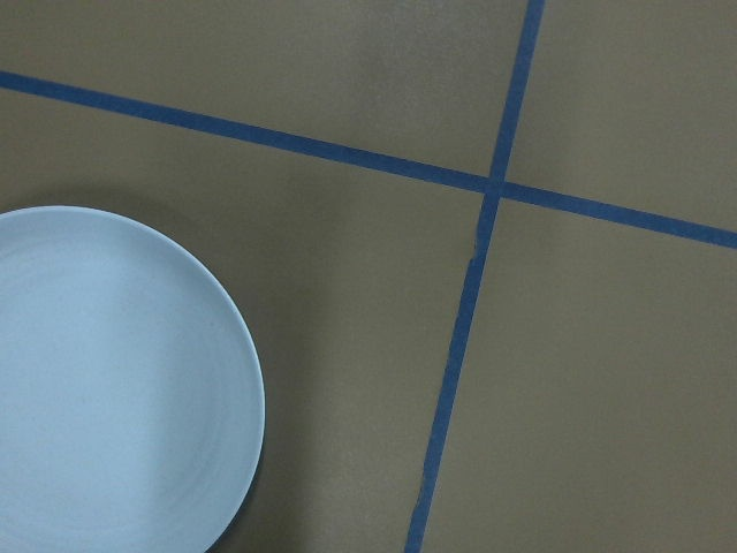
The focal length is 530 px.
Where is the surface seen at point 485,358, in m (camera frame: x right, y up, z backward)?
(0.072, -0.052, -0.332)

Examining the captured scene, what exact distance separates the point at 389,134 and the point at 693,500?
302 mm

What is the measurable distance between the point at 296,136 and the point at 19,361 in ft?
0.706

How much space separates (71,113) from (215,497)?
24.6 centimetres

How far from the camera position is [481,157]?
1.069 feet

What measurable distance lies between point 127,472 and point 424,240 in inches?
9.10

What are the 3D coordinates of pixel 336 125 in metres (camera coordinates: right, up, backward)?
(-0.020, 0.091, -0.323)

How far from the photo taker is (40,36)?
317 millimetres

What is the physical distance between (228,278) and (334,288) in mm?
65

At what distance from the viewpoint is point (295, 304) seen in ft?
1.074

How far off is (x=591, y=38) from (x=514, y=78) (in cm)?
5.3

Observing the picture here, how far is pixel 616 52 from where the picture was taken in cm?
32.5

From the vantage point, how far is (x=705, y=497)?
0.339 metres

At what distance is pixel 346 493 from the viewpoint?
333 millimetres

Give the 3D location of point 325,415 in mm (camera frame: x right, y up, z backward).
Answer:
(-28, -87, -331)

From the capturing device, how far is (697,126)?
330mm

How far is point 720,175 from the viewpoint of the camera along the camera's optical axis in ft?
1.087

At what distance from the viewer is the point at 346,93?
12.68 inches
